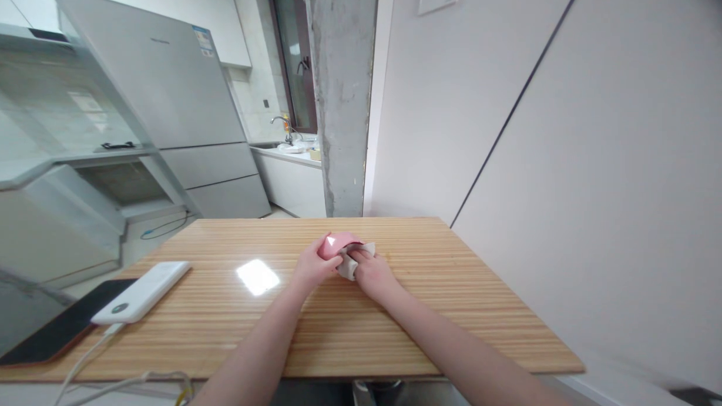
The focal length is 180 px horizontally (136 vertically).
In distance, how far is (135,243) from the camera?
150.3 centimetres

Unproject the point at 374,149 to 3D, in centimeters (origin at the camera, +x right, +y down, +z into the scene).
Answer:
(5.0, -27.5, 72.1)

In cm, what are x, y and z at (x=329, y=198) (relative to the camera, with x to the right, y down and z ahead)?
(-17.3, -3.0, 97.9)

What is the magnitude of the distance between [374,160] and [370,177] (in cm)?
9.2

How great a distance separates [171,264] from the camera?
0.379 meters

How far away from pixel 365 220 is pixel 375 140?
39.7 centimetres

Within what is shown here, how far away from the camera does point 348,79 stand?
580mm

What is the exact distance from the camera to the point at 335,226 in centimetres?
60.8

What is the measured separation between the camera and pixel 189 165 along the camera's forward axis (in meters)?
1.164

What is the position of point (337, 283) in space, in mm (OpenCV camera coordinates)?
(-51, 221, 372)

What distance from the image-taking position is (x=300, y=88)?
167.6 cm

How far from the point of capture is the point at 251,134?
2204 mm

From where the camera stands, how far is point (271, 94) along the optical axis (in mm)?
1795

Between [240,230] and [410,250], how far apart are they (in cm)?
52.7

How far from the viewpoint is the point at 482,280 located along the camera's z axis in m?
0.422

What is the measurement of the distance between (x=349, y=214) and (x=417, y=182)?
0.380m

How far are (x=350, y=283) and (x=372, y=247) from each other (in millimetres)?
105
